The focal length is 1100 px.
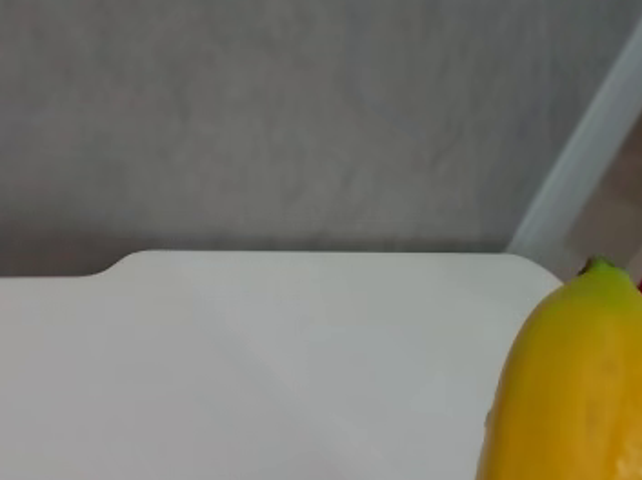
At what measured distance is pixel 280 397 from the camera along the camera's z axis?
20.74 inches

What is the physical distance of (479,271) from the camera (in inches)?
30.15

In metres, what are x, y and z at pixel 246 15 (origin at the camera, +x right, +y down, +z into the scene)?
(-0.037, -0.112, 0.546)

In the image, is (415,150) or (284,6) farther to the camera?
(415,150)

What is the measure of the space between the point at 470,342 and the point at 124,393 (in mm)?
256

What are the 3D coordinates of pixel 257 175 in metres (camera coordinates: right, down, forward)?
(-0.036, -0.037, 0.626)

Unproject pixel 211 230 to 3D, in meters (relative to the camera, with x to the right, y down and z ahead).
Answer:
(-0.062, -0.006, 0.631)

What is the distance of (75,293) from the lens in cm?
51.8

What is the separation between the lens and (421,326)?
65.5cm

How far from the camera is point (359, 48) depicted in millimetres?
602

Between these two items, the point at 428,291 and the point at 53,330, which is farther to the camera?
the point at 428,291

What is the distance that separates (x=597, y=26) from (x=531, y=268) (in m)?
0.19

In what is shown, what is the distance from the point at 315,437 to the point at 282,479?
4.0 centimetres

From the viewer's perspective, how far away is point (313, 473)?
1.603ft

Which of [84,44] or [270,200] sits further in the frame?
[270,200]

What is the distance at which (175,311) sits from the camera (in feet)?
1.80

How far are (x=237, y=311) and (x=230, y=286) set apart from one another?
23 millimetres

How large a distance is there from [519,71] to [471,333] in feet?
0.55

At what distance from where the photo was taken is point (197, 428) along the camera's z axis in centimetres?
47.8

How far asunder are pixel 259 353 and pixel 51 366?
11.7cm

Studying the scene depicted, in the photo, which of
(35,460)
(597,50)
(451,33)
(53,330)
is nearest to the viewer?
(35,460)

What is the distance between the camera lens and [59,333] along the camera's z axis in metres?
0.49

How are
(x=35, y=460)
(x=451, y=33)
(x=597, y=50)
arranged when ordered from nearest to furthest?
(x=35, y=460), (x=451, y=33), (x=597, y=50)
